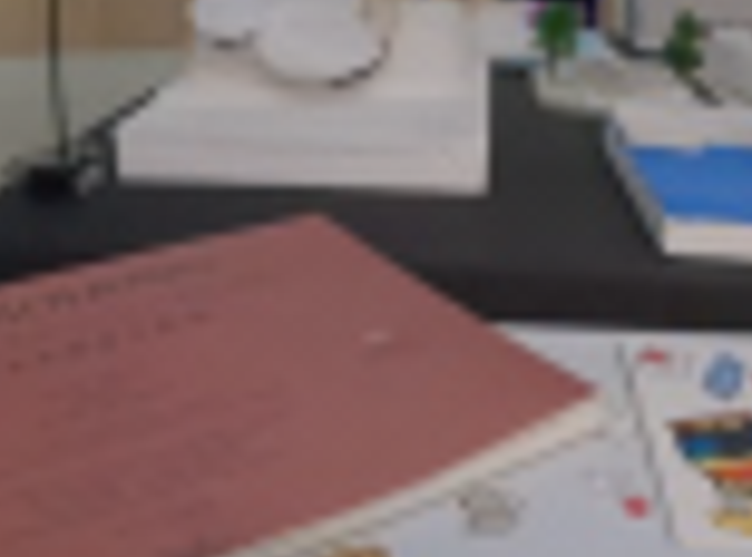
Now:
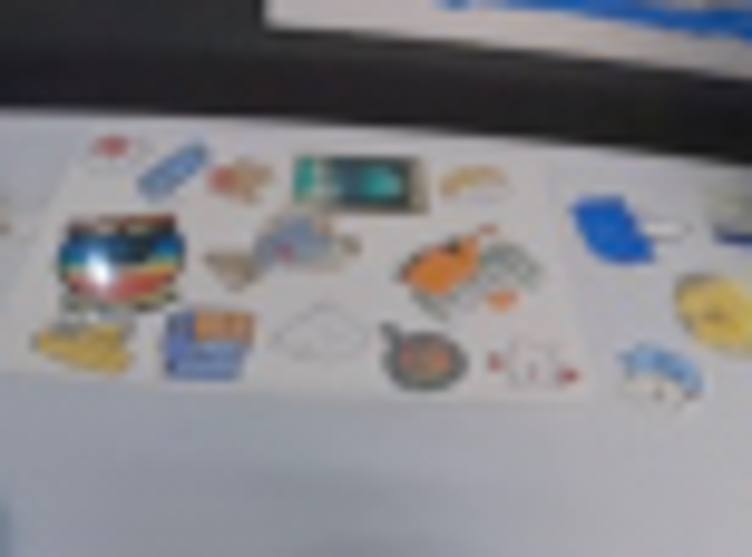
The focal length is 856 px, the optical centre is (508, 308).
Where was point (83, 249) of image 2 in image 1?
[695, 443]
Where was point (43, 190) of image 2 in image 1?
[621, 395]
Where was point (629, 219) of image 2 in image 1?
out of view
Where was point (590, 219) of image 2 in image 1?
out of view
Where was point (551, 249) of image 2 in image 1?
out of view
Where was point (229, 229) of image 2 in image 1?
out of view
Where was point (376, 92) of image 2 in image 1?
out of view
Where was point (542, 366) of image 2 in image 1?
out of view
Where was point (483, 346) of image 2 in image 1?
out of view
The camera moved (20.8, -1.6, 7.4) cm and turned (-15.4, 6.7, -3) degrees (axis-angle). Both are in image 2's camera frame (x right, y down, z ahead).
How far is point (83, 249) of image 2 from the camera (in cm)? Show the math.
In image 1: (695, 443)
Lens distortion: too large to triangulate
Depth ~ 30.9 cm
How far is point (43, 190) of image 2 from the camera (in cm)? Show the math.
In image 1: (621, 395)
Lens distortion: too large to triangulate
Depth ~ 33.2 cm
